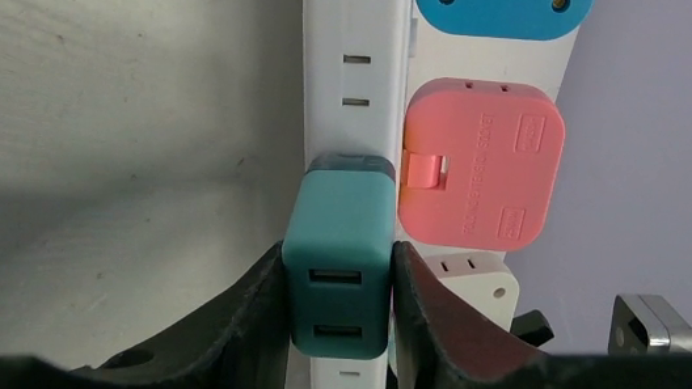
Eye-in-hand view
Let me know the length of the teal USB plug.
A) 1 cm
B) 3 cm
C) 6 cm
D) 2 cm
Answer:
C
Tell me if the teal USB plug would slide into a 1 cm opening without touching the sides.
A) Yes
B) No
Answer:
B
